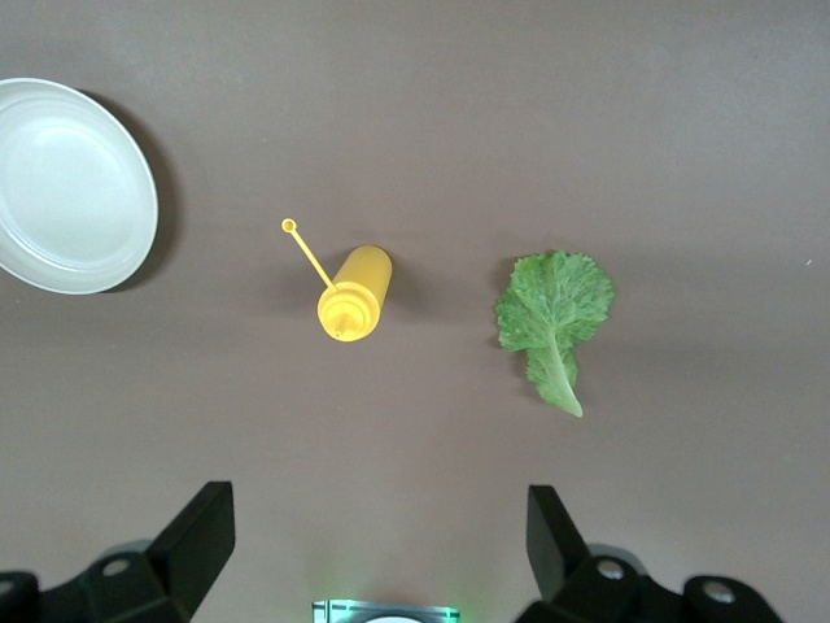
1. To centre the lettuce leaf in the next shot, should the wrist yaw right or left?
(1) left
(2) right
2
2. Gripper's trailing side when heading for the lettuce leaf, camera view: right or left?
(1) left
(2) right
1
